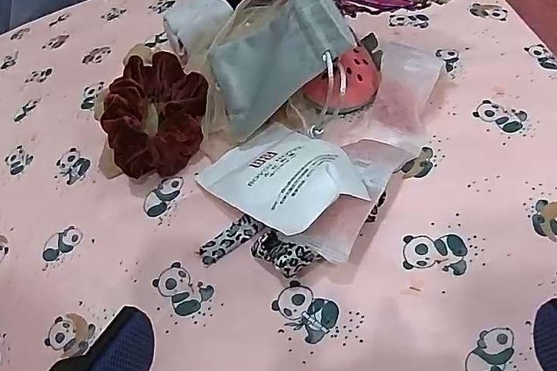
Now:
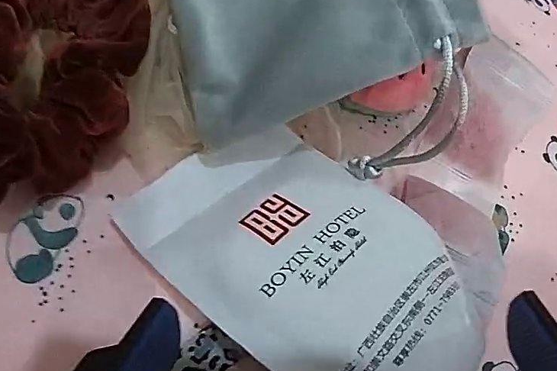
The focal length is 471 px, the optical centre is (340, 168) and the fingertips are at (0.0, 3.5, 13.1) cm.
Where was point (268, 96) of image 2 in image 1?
[260, 108]
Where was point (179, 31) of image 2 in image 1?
[221, 89]
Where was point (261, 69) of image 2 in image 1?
[256, 97]
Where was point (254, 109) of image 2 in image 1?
[254, 116]
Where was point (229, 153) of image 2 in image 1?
[253, 142]
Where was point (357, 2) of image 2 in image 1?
[290, 50]
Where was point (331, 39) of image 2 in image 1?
[280, 72]
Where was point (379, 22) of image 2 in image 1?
[299, 56]
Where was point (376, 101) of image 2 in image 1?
[315, 99]
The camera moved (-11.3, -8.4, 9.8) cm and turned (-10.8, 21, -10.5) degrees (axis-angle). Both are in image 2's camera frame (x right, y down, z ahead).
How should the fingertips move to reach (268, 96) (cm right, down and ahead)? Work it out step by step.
Same point in image 1: (260, 108)
Lens distortion: small
Without the rotation = (260, 108) rotated by (10.8, -21, 10.5) degrees = (77, -37)
Disparity in x = 77 - 268 = -191 px
Pixels from centre = 77 - 340 = -263 px
Depth = (focal length × move right - pixels from centre × move ahead) / disparity = (471 × (-11.3) - (-263) × 9.8) / (-191) = (-5322.3 - (-2577.4)) / (-191) = -2744.9 / (-191) = 14.4 cm
Right of the camera = (x - centre x) × depth / focal length = (268 - 340) × 14.4 / 471 = -2.2 cm
Down from the camera = (y - centre y) × depth / focal length = (96 - 168) × 14.4 / 471 = -2.2 cm
Offset = (right, down, depth) - fingertips = (-2.2, -2.2, 14.4) - (0.0, 3.5, 13.1) = (-2.2, -5.7, 1.3) cm
Between the fingers? no
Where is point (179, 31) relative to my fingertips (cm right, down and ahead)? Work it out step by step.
Same point in image 1: (221, 89)
Lens distortion: significant, but it mostly cancels in the depth
Without the rotation = (221, 89) rotated by (10.8, -21, 10.5) degrees = (25, -76)
Disparity in x = 25 - 179 = -154 px
Pixels from centre = 25 - 340 = -315 px
Depth = (focal length × move right - pixels from centre × move ahead) / disparity = (471 × (-11.3) - (-315) × 9.8) / (-154) = (-5322.3 - (-3087)) / (-154) = -2235.3 / (-154) = 14.5 cm
Right of the camera ≈ -5.3 cm
Down from the camera ≈ -4.5 cm
Offset = (right, down, depth) - fingertips = (-5.3, -4.5, 14.5) - (0.0, 3.5, 13.1) = (-5.3, -8.0, 1.4) cm
Between the fingers? no
